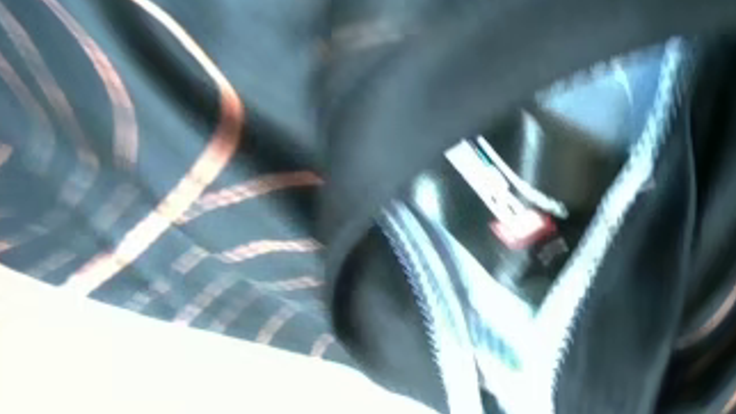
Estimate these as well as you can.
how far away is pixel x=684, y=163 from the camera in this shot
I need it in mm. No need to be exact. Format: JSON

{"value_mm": 144}

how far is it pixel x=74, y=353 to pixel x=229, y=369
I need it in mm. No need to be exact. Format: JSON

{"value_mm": 53}

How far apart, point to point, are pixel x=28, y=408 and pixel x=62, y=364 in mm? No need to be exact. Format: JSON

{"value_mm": 26}

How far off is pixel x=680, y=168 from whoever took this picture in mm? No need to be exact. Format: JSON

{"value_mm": 145}

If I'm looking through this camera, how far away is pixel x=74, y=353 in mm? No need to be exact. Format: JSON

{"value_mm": 224}

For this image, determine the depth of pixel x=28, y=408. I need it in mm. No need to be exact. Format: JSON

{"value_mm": 241}

